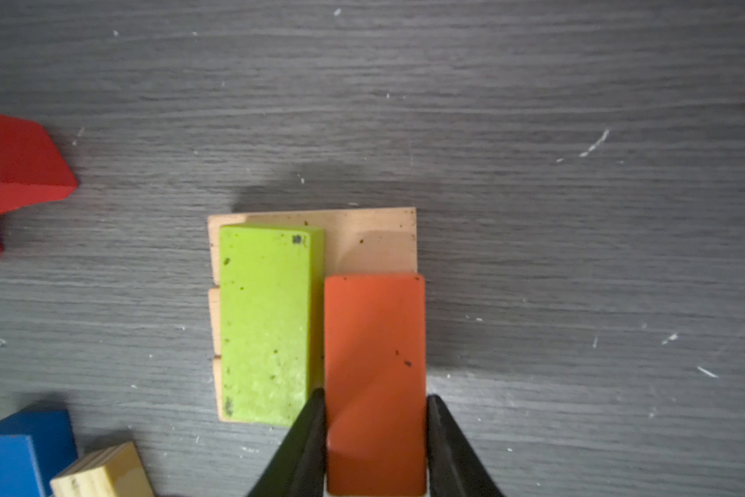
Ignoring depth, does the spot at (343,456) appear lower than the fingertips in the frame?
yes

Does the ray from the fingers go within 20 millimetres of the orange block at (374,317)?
no

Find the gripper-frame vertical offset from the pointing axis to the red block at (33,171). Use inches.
up: 2.3 inches

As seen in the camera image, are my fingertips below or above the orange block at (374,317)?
below

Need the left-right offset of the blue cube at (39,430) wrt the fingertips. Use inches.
left: 5.9 inches

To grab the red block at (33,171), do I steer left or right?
left

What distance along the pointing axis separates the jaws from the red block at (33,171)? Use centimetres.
5.0 centimetres

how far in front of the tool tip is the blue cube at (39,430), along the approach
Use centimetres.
1.9 centimetres

